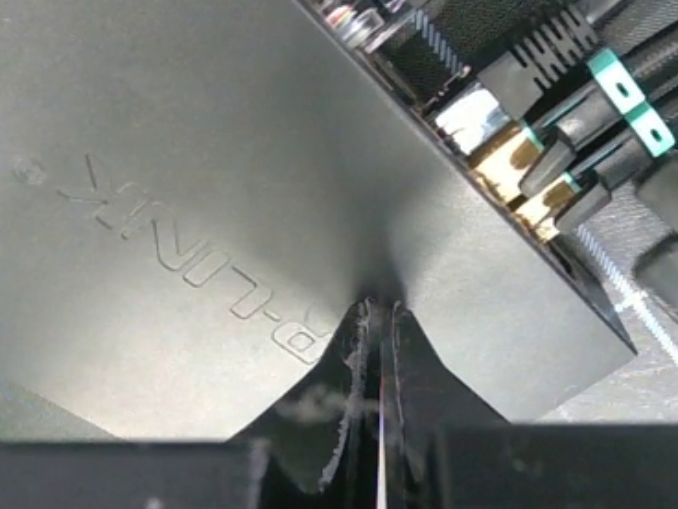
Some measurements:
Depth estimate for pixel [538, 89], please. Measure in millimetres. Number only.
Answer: 135
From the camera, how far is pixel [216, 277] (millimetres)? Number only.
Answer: 141
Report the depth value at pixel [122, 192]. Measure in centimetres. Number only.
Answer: 13
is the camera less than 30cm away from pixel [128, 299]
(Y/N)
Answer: Y.
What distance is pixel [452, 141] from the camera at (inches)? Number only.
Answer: 6
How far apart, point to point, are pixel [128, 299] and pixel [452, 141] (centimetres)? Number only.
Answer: 7
